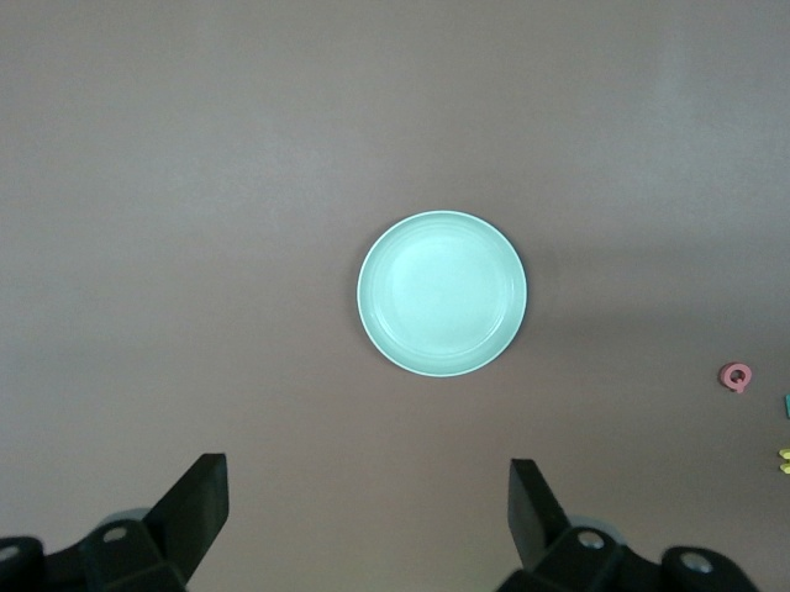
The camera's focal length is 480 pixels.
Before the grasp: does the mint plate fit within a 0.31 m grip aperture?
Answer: yes
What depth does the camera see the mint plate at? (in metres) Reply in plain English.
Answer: Estimated at 0.588 m.
